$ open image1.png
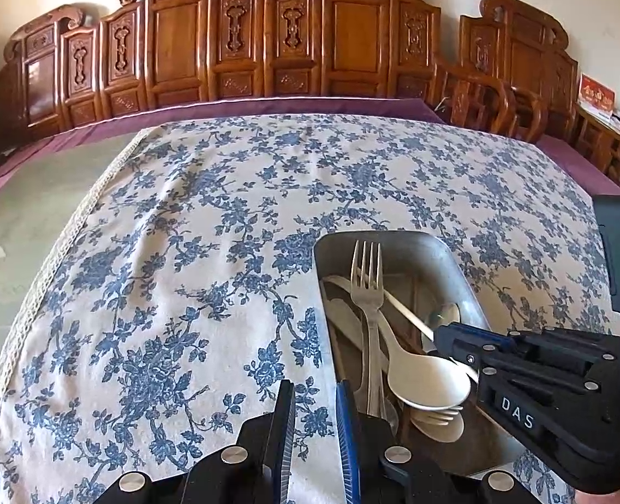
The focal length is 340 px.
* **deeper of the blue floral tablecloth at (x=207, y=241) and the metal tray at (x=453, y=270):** The blue floral tablecloth.
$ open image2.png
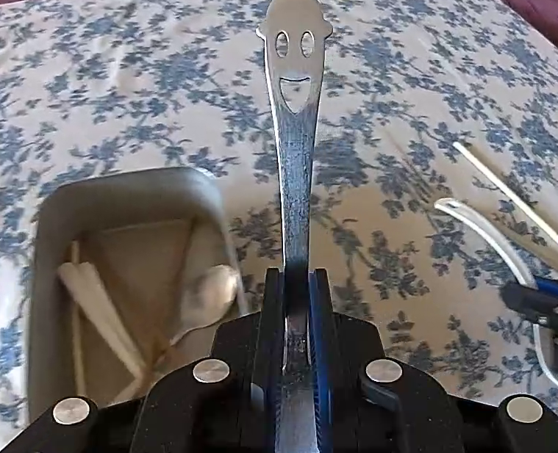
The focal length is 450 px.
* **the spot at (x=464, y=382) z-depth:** 259 mm.
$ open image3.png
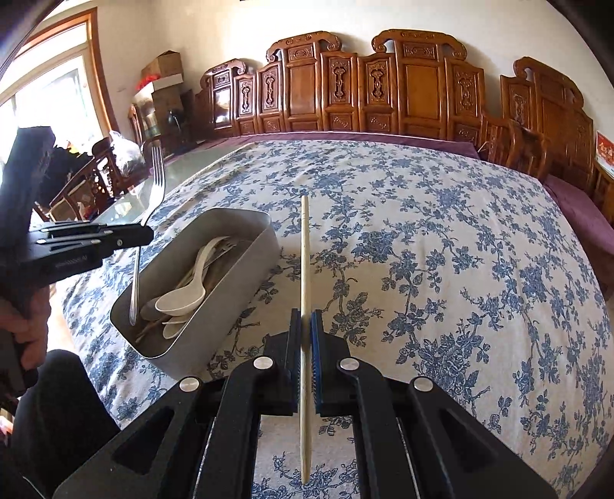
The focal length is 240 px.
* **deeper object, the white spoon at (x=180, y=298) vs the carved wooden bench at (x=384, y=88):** The carved wooden bench.
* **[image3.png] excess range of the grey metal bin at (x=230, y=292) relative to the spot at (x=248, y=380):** 146 mm.
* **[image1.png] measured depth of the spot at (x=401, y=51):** 1167 mm.
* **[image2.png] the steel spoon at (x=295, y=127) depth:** 109 mm.
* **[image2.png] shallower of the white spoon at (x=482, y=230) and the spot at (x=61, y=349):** The spot at (x=61, y=349).
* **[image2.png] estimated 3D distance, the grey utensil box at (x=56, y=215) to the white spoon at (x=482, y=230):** 315 mm.
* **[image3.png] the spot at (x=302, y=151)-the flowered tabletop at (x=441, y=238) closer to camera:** The flowered tabletop at (x=441, y=238).
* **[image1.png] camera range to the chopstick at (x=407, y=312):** 269 mm.
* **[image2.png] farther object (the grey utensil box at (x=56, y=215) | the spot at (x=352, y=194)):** The spot at (x=352, y=194).
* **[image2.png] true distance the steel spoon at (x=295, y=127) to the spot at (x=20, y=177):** 340 mm.
